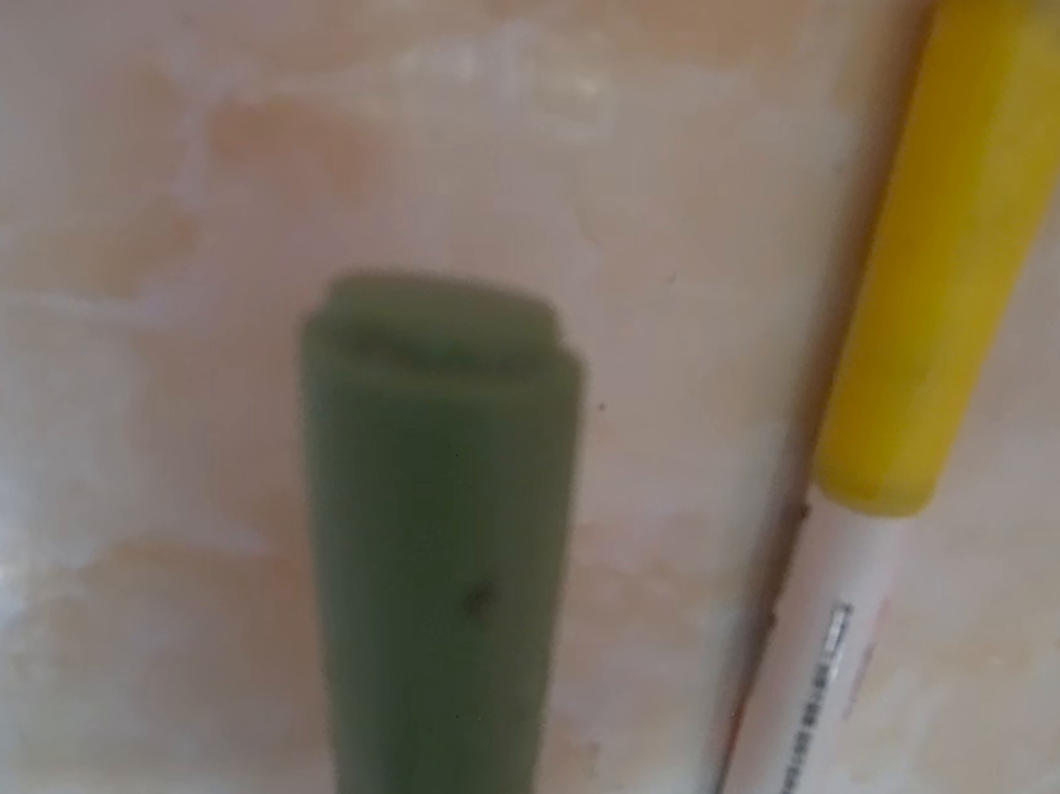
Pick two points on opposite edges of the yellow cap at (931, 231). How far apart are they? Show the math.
Physical size ≈ 1.2 cm
Endpoints: (881, 212), (1020, 266)
Size in the image = √((1020 - 881)² + (266 - 212)²) = 149 px
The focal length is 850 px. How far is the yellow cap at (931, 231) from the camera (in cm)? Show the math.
Distance from the camera = focal length · physical size / size in the image = 850 · 1.2 / 149 = 6.8 cm
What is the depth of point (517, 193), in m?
0.071
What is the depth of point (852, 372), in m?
0.078
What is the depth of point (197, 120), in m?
0.064
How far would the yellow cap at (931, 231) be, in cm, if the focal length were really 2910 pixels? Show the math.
Distance from the camera = focal length · physical size / size in the image = 2910 · 1.2 / 149 = 23.4 cm
